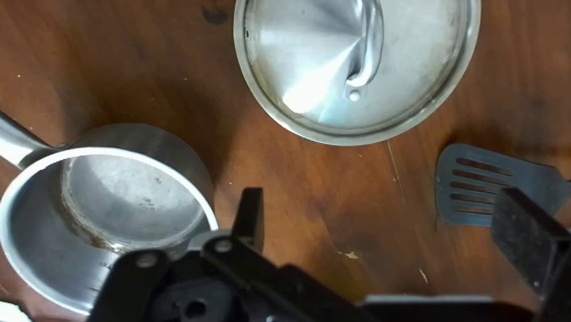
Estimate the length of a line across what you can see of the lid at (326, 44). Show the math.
True size ≈ 19.6 cm
Edge pixels: (234, 44), (475, 44)
Apparent size = 475 - 234 = 241 px
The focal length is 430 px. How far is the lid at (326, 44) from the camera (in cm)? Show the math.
Depth = focal length × true size / apparent size = 430 × 19.6 / 241 = 35.0 cm
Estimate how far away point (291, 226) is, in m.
0.424
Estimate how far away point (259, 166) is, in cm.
39.1
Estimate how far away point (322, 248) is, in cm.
44.0
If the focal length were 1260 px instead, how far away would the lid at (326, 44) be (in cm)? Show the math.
Depth = focal length × true size / apparent size = 1260 × 19.6 / 241 = 102.5 cm
